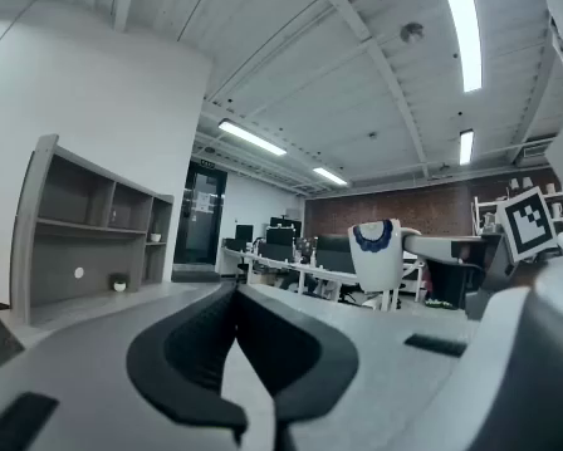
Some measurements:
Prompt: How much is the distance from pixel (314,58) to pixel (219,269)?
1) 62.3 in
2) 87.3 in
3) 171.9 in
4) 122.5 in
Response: 3) 171.9 in

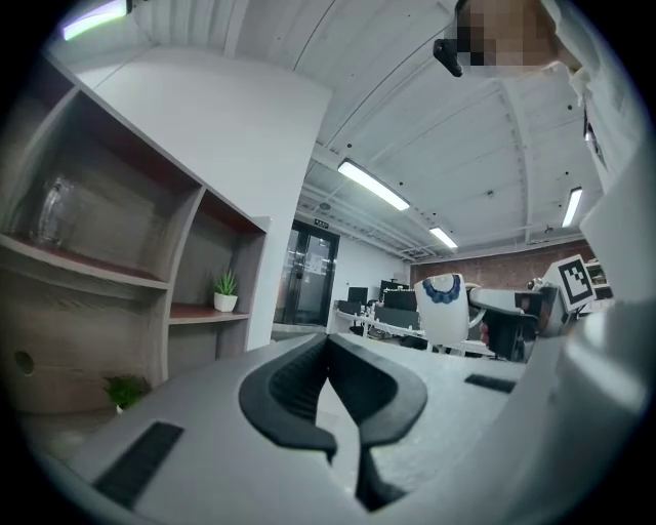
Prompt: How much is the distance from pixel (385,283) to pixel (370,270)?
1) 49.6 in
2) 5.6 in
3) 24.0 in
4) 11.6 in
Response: 3) 24.0 in

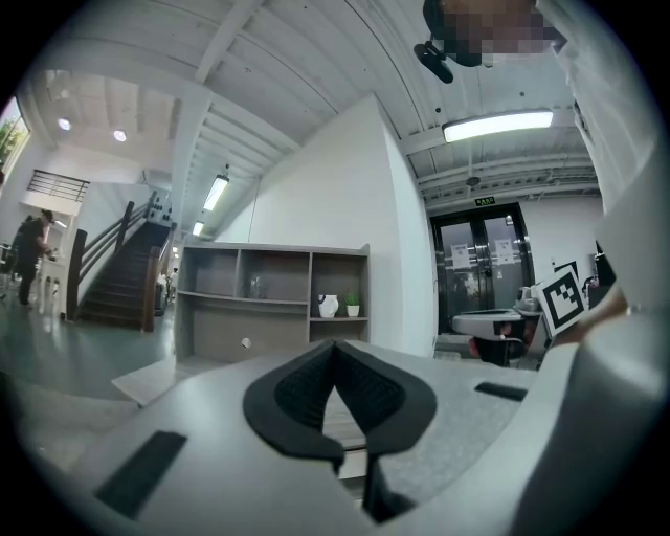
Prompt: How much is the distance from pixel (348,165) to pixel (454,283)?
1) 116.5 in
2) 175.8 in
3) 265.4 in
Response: 1) 116.5 in

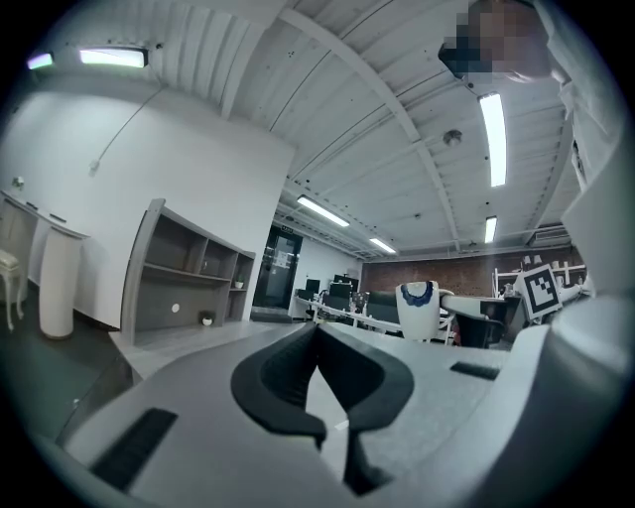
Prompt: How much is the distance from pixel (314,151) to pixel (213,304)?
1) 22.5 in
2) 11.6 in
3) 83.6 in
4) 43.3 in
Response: 3) 83.6 in

